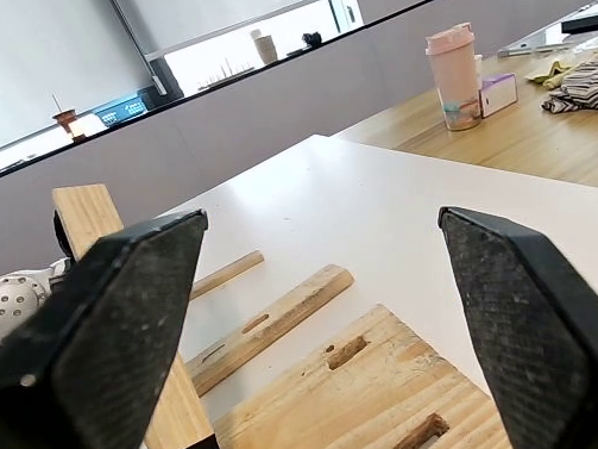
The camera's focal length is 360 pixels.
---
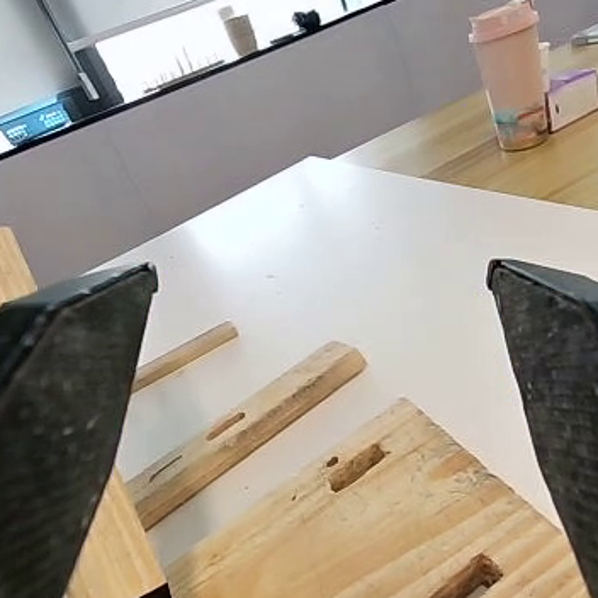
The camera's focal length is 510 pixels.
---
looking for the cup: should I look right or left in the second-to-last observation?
right
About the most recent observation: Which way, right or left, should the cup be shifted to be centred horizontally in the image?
left
